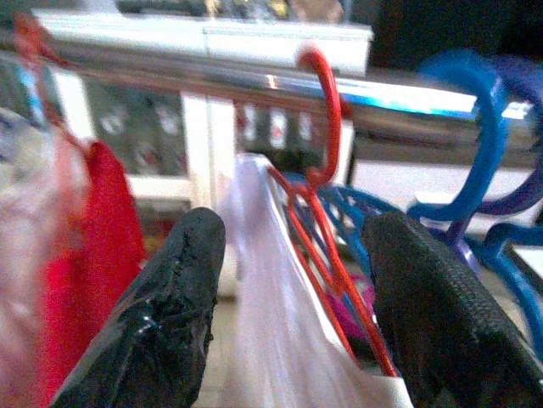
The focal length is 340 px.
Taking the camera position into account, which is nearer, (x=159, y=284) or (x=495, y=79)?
(x=159, y=284)

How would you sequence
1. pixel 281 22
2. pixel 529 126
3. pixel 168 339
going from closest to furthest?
pixel 168 339 → pixel 529 126 → pixel 281 22

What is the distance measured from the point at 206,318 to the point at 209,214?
1.42 inches

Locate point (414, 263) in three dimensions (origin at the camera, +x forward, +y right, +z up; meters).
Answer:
(0.073, 0.031, -0.014)

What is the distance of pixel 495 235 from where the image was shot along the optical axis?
138mm

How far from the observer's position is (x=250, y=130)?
0.902 meters

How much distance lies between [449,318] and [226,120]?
829 millimetres

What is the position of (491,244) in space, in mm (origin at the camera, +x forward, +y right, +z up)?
(136, 90, -18)

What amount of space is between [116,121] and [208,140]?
0.875 feet

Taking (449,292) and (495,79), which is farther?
(495,79)

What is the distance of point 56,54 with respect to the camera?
7.46 inches

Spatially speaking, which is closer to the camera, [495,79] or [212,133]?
[495,79]

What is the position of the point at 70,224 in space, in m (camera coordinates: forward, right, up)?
(0.255, -0.147, -0.018)

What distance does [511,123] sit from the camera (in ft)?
0.370

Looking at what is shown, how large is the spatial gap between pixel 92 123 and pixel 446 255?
37.25 inches

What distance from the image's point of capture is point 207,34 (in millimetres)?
769

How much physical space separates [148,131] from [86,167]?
69.9 cm

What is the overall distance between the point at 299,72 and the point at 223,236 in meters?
0.085

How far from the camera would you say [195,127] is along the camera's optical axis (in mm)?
858

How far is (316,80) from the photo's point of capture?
0.144m

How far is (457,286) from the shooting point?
0.063 metres

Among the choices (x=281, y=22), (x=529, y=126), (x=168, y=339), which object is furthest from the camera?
(x=281, y=22)

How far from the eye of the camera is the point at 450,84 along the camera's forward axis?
0.399 ft
